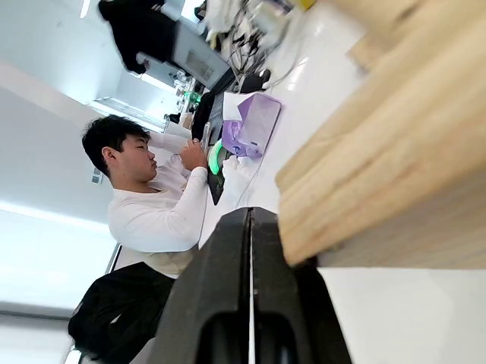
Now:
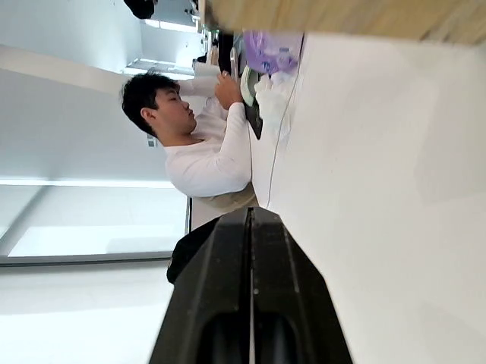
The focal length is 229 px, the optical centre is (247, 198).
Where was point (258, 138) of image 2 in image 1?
[215, 204]
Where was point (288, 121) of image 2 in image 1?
[246, 198]
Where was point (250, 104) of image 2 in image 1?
[214, 172]
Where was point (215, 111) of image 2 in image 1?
[178, 167]
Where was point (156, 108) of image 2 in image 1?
[121, 150]
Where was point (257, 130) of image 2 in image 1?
[215, 197]
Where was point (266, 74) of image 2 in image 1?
[234, 155]
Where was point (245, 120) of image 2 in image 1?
[206, 183]
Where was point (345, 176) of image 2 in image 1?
hidden
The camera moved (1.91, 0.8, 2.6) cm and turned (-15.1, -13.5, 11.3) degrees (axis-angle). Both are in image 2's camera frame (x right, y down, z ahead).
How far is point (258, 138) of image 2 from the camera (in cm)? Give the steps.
Match in image 1: (215, 204)
Lens distortion: small
With the camera's turn undone = (215, 204) rotated by (15.1, 13.5, -11.3) degrees = (265, 144)
Disparity in x = 265 − 258 = 7 px, too small to triangulate
Depth ≈ 57.0 cm
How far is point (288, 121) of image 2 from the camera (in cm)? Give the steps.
Match in image 1: (246, 198)
Lens distortion: small
With the camera's turn undone = (246, 198) rotated by (15.1, 13.5, -11.3) degrees = (296, 130)
Disparity in y = 130 − 121 = 9 px, too small to triangulate
Depth ≈ 37.7 cm
